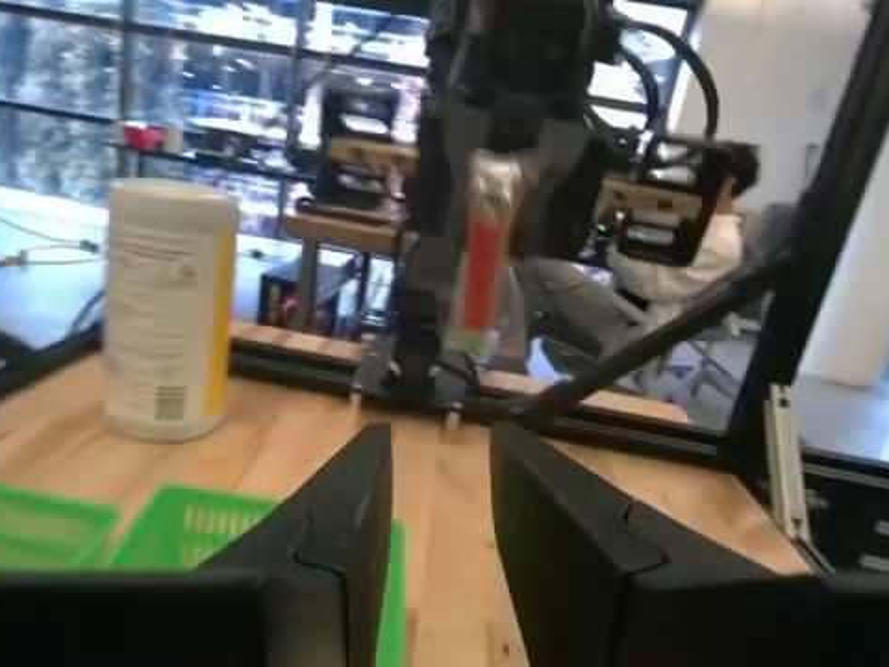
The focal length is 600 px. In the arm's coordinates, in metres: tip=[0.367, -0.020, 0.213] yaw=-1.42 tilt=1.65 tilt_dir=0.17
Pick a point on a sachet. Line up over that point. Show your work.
Sachet: pixel (482, 278)
Spot straight below the gripper: below the image
Offset right in the image ≈ 0.020 m
Offset up in the image ≈ 0.119 m
Image right, in the arm's axes = (cos(yaw), sin(yaw)) = (cos(-1.42), sin(-1.42)) = (0.150, -0.989)
Image up, in the arm's axes = (-sin(yaw), cos(yaw)) = (0.989, 0.150)
Move = offset right × image right + offset up × image up = 0.020 × (0.150, -0.989) + 0.119 × (0.989, 0.150) = (0.121, -0.002) m
Goal = tip + move = (0.367, -0.020) + (0.121, -0.002) = (0.488, -0.022) m
Distance to move = √(0.121² + (-0.002)²) = 0.121 m
Lined up before the move (within 0.02 m)? 0.121 ≥ 0.02, so no
